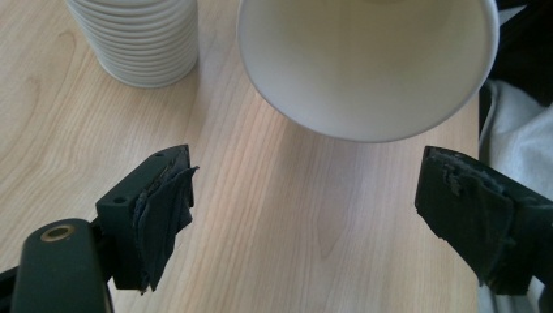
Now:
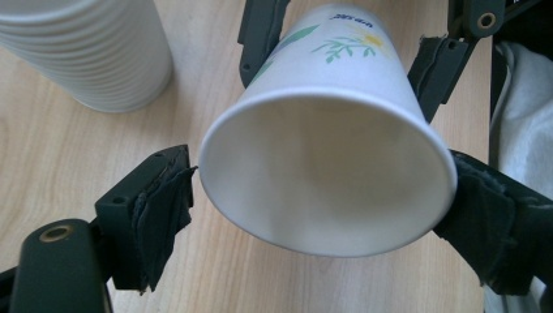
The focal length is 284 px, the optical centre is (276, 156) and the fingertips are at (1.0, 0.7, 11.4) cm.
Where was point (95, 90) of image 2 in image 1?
[126, 56]
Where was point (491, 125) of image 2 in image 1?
[480, 141]
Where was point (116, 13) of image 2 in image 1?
out of view
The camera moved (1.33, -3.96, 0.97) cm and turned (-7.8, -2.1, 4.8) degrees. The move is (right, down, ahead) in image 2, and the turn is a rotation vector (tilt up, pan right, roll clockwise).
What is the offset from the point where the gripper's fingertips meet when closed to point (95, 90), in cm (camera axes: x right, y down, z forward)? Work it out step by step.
Same point in image 1: (126, 56)
Lens distortion: small
Without the rotation = (126, 56) rotated by (7.8, 2.1, -4.8) degrees = (121, 26)
Disparity in y = 26 − 90 = -64 px
Pixels from centre = 26 − 156 = -130 px
Depth = (focal length × move down − pixels from centre × move ahead) ÷ disparity = (284 × (-3.96) − (-130) × 0.97) ÷ (-64) = (-1124.64 − (-126.1)) ÷ (-64) = -998.54 ÷ (-64) = 15.6 cm
Right of the camera = (x − centre x) × depth ÷ focal length = (95 − 276) × 15.6 ÷ 284 = -9.9 cm
Down from the camera = (y − centre y) × depth ÷ focal length = (90 − 156) × 15.6 ÷ 284 = -3.6 cm
Offset = (right, down, depth) − fingertips = (-9.9, -3.6, 15.6) − (1.0, 0.7, 11.4) = (-10.9, -4.3, 4.2) cm
Between the fingers? no
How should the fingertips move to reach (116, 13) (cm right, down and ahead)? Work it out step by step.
Same point in image 1: out of view, so can't triangulate
Estimated depth ≈ 11.8 cm
Right of the camera = (x − centre x) × depth ÷ focal length = (116 − 276) × 11.8 ÷ 284 = -6.6 cm
Down from the camera = (y − centre y) × depth ÷ focal length = (13 − 156) × 11.8 ÷ 284 = -5.9 cm
Offset = (right, down, depth) − fingertips = (-6.6, -5.9, 11.8) − (1.0, 0.7, 11.4) = (-7.6, -6.6, 0.4) cm
Between the fingers? no
